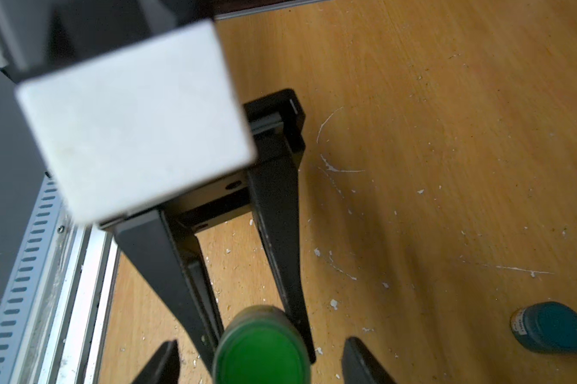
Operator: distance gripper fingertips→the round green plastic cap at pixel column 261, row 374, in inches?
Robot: About 0.2 in straight-line.
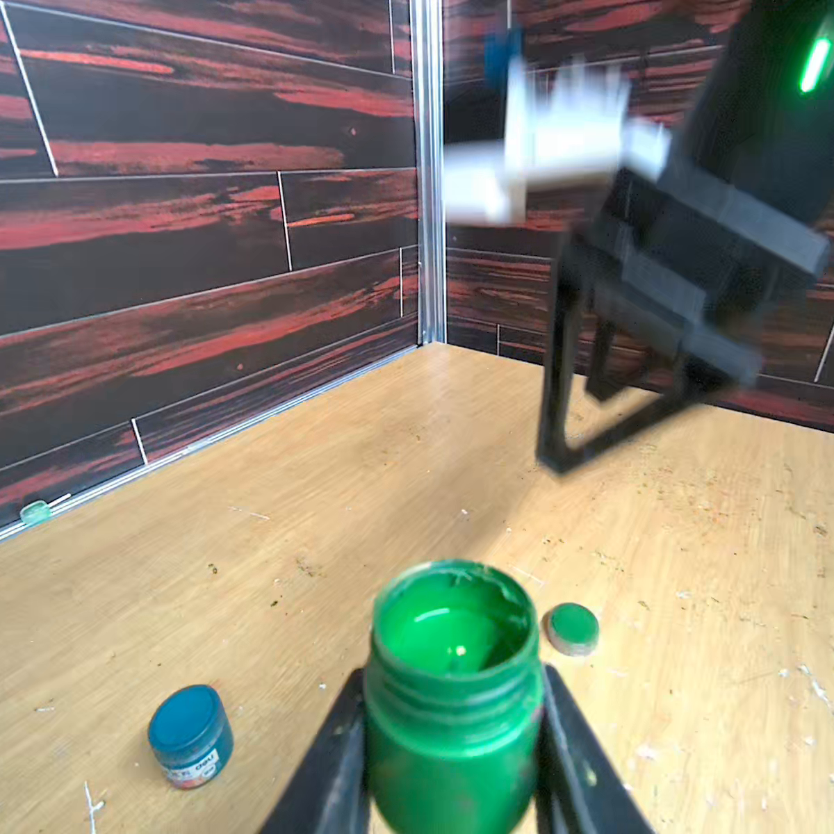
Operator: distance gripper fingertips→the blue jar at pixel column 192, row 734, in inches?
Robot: About 7.9 in straight-line.
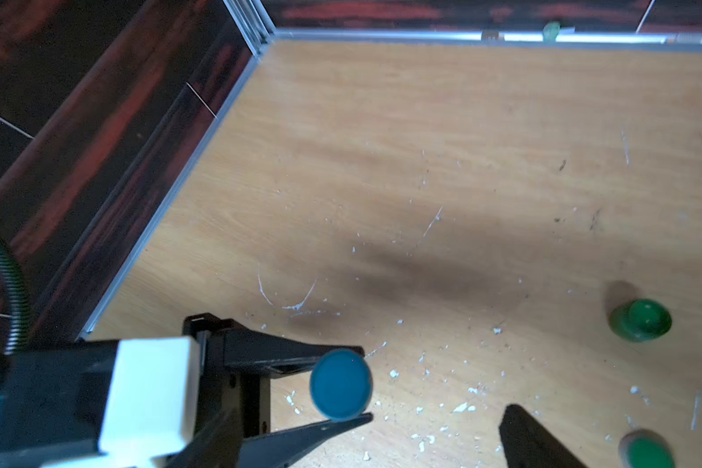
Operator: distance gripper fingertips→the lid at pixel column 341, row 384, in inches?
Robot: About 2.3 in straight-line.
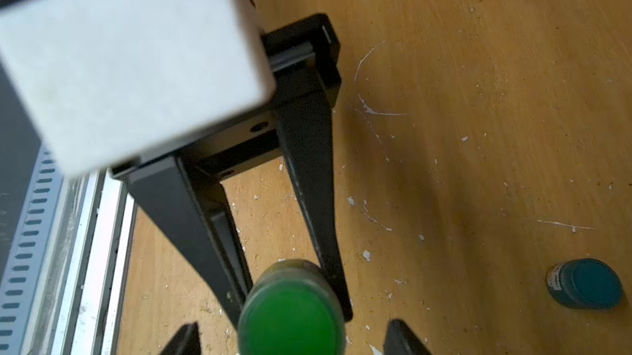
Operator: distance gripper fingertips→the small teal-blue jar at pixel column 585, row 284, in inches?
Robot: About 10.4 in straight-line.
